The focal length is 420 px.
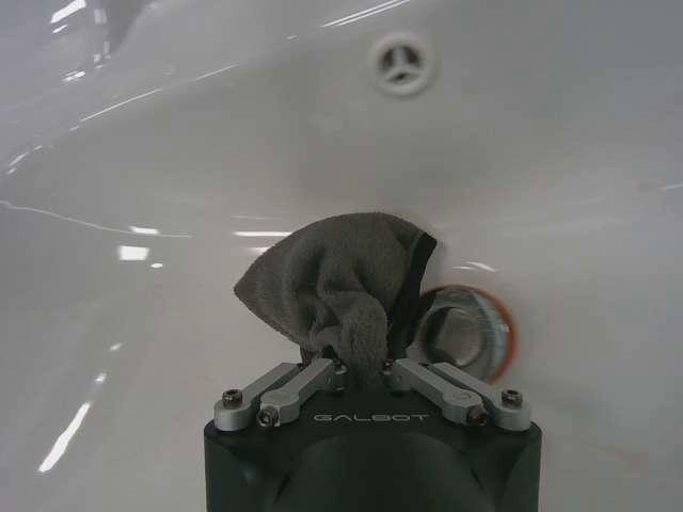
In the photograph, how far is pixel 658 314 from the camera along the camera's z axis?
18.8 cm

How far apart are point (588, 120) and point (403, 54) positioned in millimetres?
86

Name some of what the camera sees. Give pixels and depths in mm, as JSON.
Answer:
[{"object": "dark grey towel", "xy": [342, 289], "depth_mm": 205}, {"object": "red-ringed drain", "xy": [470, 332], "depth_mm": 216}]

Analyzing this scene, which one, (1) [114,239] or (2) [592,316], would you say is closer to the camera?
(2) [592,316]

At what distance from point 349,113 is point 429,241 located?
7.7 centimetres

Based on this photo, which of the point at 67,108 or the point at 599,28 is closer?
the point at 599,28

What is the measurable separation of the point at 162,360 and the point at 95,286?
69 millimetres

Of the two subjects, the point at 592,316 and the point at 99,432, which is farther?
the point at 99,432

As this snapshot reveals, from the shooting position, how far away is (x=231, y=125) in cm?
22.8

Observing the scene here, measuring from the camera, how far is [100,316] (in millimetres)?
287

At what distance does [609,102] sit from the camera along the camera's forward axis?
175 millimetres

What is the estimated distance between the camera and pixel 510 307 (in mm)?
214

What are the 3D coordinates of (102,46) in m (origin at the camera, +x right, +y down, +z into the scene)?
(-0.140, -0.128, 0.248)

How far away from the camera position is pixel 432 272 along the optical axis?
0.749 ft

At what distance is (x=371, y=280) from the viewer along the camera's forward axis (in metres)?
0.211

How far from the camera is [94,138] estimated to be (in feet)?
0.813

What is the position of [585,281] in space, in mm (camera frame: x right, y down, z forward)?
(121, 11, 201)

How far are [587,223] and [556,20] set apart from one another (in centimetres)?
9.2
